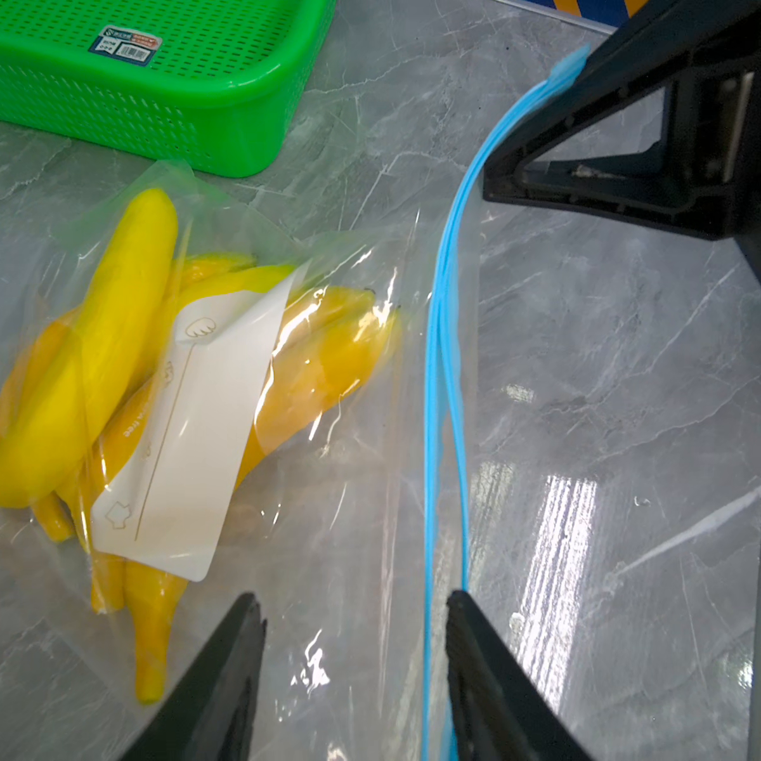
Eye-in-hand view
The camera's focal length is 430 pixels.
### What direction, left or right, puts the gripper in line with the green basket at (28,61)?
I'd say left.

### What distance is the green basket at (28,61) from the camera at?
The green basket at (28,61) sits about 0.242 metres away.

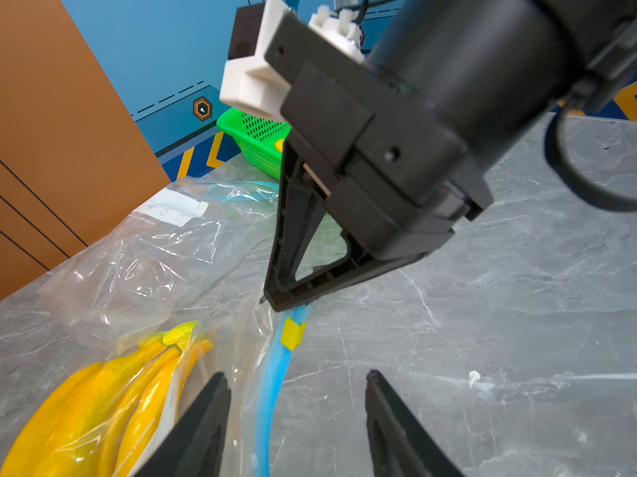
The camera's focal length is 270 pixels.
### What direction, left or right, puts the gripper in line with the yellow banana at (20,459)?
I'd say left.

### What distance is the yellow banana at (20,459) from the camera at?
The yellow banana at (20,459) sits about 0.194 metres away.

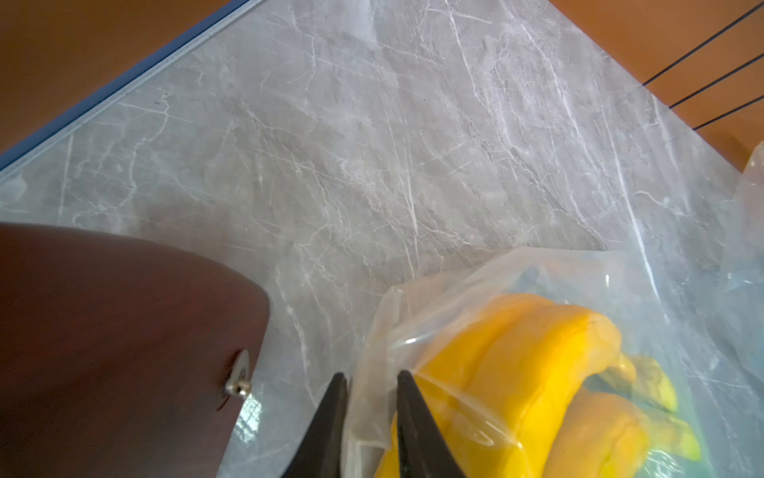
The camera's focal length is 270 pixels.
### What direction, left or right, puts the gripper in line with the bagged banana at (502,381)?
I'd say right.

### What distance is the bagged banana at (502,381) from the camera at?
The bagged banana at (502,381) sits about 0.109 metres away.

